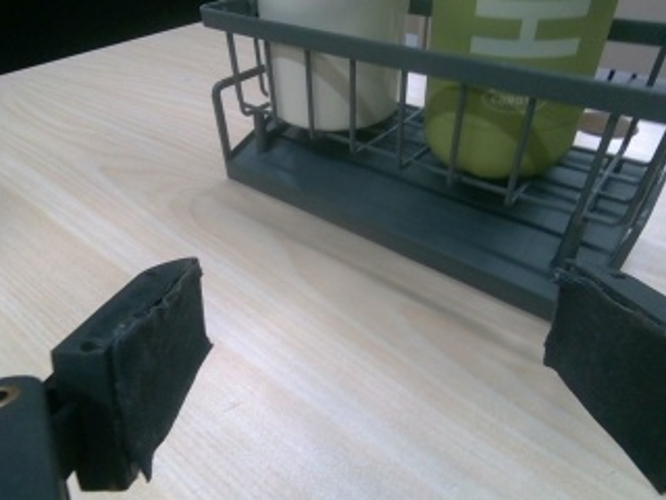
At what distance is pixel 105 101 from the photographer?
1.380 ft

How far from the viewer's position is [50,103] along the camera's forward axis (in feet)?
1.38

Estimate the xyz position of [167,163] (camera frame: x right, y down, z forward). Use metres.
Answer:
(-0.118, -0.062, 0.324)

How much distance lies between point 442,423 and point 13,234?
0.849 ft

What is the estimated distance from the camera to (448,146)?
202 millimetres

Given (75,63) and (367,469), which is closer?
(367,469)

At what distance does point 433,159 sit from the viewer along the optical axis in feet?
0.82

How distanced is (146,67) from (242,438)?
45.4 cm

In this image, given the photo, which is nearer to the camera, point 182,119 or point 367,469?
point 367,469

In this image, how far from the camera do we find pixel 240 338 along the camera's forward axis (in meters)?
0.20

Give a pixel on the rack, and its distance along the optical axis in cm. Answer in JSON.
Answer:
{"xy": [415, 223], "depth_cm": 23.2}

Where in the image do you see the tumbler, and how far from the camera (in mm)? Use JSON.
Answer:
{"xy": [334, 94], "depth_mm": 231}

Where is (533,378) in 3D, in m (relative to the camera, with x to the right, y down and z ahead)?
(0.080, 0.051, 0.178)

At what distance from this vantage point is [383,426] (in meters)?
0.17

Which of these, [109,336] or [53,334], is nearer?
[109,336]

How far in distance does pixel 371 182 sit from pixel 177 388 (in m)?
0.19

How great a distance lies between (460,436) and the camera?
16.1cm

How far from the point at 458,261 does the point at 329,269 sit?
0.209 feet

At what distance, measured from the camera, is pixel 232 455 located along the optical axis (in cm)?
15.9
